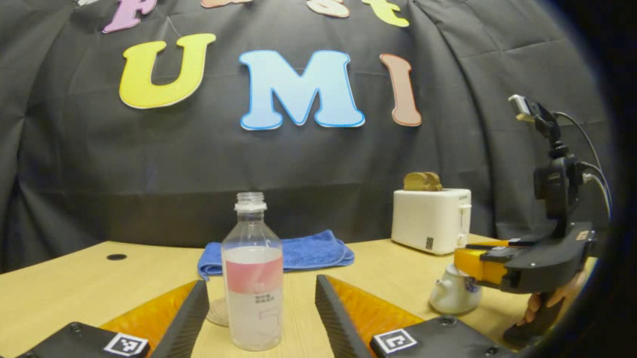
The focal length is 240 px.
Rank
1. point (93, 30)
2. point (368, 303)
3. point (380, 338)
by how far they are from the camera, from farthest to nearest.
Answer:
point (93, 30) > point (368, 303) > point (380, 338)

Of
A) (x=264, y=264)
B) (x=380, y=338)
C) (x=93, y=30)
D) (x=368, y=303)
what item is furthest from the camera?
(x=93, y=30)

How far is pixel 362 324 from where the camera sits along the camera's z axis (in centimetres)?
9.1

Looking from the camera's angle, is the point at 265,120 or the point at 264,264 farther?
the point at 265,120

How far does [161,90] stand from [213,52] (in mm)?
224

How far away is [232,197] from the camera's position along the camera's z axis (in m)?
0.623

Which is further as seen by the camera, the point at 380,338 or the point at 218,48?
the point at 218,48

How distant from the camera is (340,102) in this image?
2.313 ft

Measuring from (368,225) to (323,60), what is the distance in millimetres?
610

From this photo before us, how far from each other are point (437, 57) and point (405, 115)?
1.504 feet

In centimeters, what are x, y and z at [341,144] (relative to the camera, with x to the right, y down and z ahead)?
(7.0, -11.4, 70.2)

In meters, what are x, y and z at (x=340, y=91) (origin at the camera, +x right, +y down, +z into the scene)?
(0.082, -0.308, 0.707)

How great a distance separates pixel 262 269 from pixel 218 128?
543 millimetres

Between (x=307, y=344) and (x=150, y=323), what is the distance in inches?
8.47

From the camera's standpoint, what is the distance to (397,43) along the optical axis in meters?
0.812

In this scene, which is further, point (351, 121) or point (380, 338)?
point (351, 121)

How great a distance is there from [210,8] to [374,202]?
1.014 m

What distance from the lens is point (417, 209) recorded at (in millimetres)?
590

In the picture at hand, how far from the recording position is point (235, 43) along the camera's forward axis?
0.646m

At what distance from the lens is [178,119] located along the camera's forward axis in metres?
0.587

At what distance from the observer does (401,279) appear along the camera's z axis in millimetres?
405

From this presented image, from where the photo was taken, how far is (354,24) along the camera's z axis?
764 mm

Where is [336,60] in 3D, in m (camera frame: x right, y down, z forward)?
(0.084, -0.442, 0.712)
